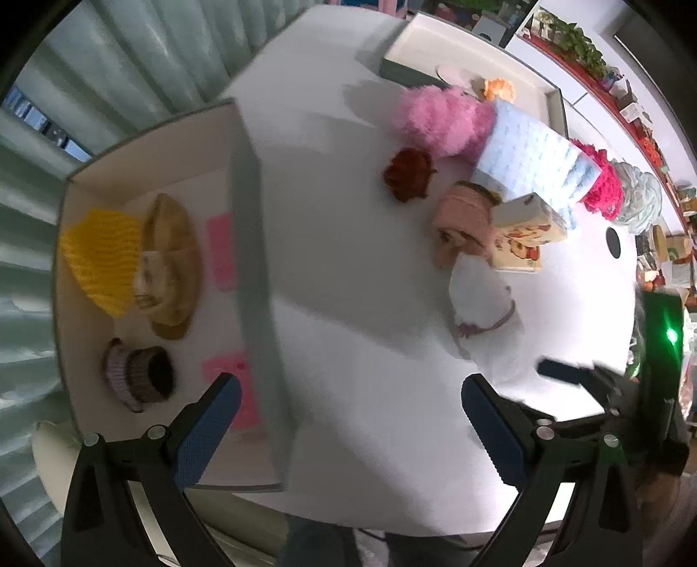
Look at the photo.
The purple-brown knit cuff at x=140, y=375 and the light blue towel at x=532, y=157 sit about 45 centimetres from each other.
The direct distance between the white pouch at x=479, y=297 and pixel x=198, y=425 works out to 21 centimetres.
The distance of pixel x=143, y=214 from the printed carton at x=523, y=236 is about 39 centimetres.
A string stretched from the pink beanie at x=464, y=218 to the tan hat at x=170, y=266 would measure 25 centimetres.
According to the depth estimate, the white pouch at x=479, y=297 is 21 centimetres from the camera.
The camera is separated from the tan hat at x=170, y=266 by 19 centimetres.
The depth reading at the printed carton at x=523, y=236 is 21 centimetres.
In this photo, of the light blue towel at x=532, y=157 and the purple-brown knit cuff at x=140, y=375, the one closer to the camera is the purple-brown knit cuff.
